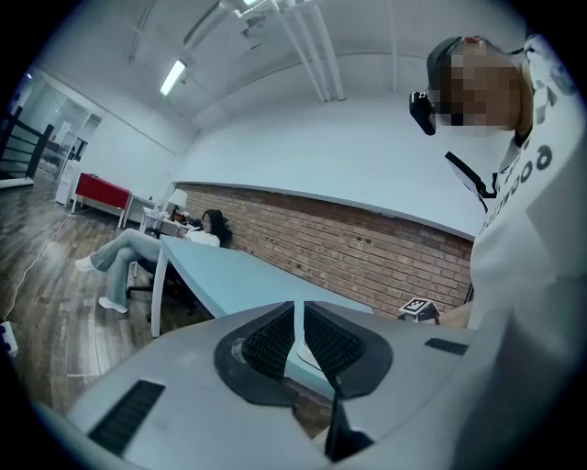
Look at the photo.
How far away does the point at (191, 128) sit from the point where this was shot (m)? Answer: 2.763 m
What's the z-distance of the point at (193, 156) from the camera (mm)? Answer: 2547 mm
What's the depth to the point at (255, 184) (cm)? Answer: 137.5 cm
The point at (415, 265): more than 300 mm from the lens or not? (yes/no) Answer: Yes
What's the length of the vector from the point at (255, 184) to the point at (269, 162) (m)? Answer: 0.299 m
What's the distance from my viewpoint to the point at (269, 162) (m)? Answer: 1.385 m
